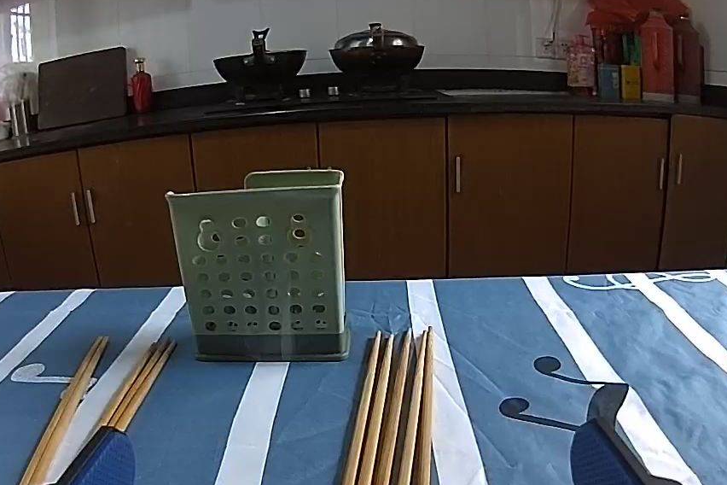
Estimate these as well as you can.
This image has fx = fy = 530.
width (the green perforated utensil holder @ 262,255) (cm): 13.1
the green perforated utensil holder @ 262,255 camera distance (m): 0.399
